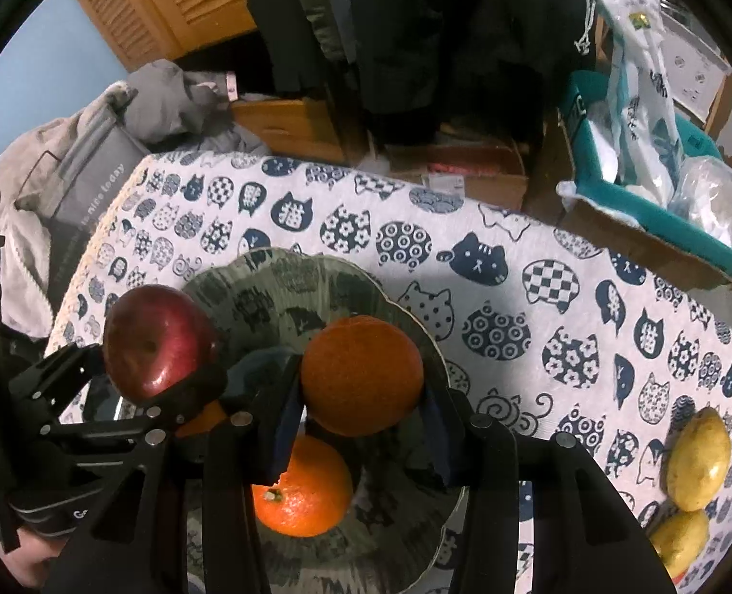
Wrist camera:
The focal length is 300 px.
For pixel <331, 283> and pixel <435, 535>, whose distance to the camera is larger?
Options: pixel <435, 535> | pixel <331, 283>
Answer:
pixel <331, 283>
For pixel <376, 485> and pixel <273, 99>, whose distance to the camera is larger?
Options: pixel <273, 99> | pixel <376, 485>
Answer:
pixel <273, 99>
For pixel <358, 159> and pixel <371, 303>, whose distance to the camera is larger?
Options: pixel <371, 303> | pixel <358, 159>
Answer:
pixel <358, 159>
Let me know the depth of pixel <383, 192>.
Options: 217 mm | 99 mm
Answer:
217 mm
